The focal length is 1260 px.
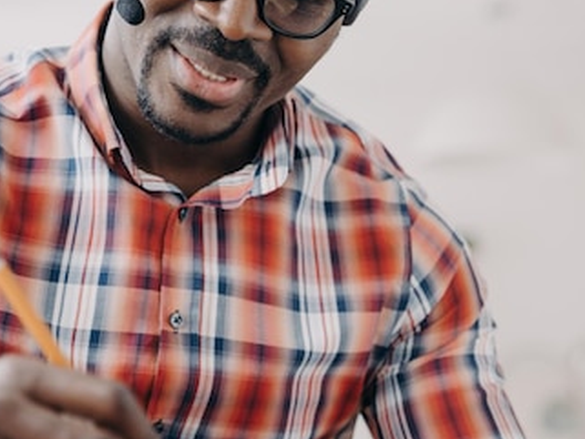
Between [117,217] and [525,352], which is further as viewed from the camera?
[525,352]

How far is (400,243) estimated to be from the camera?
123 cm

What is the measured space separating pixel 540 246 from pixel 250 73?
6.01m

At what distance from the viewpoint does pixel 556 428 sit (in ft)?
21.6

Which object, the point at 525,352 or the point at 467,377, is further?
the point at 525,352

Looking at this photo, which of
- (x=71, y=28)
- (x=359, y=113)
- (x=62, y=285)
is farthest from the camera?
(x=359, y=113)

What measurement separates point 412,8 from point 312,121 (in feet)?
14.3

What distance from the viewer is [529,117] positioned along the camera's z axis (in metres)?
4.01

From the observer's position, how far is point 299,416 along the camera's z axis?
114cm

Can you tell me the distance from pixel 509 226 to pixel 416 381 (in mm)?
5883

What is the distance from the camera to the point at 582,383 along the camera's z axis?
22.6 feet

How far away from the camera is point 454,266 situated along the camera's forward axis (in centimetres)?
124

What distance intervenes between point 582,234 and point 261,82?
20.0ft

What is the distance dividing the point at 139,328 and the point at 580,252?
6.16 meters

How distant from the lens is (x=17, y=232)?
1100mm

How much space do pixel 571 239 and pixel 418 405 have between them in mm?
6004

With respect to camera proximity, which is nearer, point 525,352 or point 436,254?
point 436,254

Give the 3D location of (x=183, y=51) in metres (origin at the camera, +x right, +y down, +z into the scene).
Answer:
(-0.10, -0.15, 1.14)

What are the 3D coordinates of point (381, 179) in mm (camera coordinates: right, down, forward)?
(92, -41, 1295)

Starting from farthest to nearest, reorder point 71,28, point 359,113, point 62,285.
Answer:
point 359,113 > point 71,28 > point 62,285

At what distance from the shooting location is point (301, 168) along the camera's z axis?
125 centimetres

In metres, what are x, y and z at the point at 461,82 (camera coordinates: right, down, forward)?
(0.91, -0.74, 6.73)

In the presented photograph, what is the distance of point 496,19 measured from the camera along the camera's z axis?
567 centimetres
